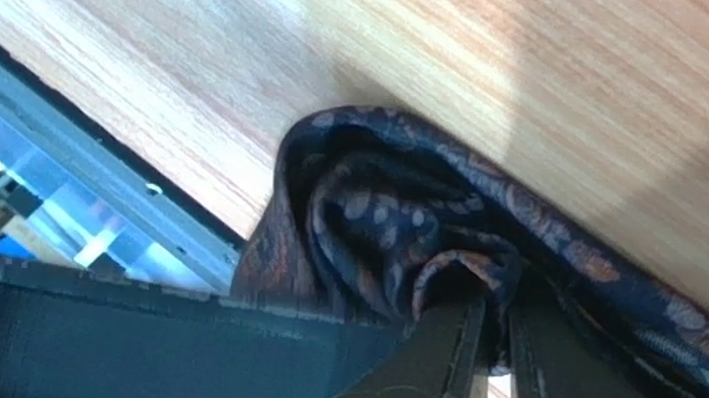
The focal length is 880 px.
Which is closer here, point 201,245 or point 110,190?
point 201,245

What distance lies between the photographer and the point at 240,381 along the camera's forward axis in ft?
0.431

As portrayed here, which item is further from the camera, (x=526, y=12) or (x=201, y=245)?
(x=201, y=245)

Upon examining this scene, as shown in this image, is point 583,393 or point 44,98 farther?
point 44,98

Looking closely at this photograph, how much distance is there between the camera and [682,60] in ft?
0.253

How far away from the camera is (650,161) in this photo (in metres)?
0.094

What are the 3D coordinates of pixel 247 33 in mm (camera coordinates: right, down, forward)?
(-17, -28, 154)

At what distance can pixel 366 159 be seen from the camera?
0.454ft

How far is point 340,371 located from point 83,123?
0.269 metres

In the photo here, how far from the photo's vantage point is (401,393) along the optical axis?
0.093 metres

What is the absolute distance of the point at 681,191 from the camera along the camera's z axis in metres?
0.094

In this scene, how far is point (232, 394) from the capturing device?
13.1 cm

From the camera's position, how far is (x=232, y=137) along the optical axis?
0.716 feet

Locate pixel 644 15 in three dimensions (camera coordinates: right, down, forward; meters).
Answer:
(0.026, -0.017, 0.076)

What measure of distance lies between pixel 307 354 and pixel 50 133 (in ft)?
1.081

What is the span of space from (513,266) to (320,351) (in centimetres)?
3.1
